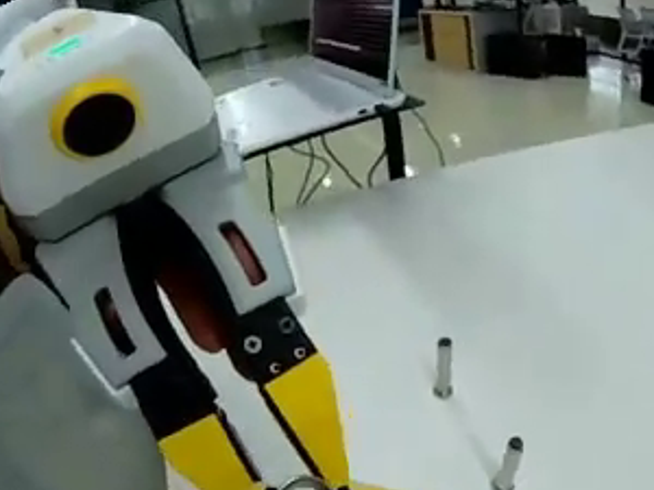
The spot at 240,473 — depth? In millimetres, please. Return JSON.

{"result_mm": 117}

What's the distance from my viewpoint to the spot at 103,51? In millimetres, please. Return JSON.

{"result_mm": 105}

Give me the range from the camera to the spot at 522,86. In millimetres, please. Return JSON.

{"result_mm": 4082}

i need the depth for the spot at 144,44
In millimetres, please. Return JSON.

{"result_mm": 110}

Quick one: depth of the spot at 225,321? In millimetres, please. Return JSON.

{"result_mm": 146}

